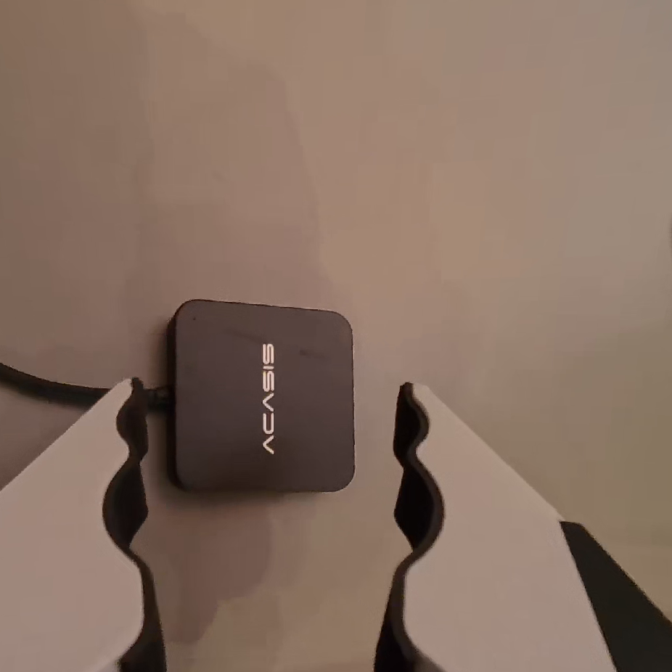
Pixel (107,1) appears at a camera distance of eight inches.
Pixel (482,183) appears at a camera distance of ten inches.
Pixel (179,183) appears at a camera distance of eight inches.
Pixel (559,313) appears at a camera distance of ten inches.
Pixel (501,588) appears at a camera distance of three inches.
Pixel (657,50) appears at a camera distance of thirteen inches.
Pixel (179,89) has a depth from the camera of eight inches.
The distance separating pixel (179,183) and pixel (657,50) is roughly nine inches.
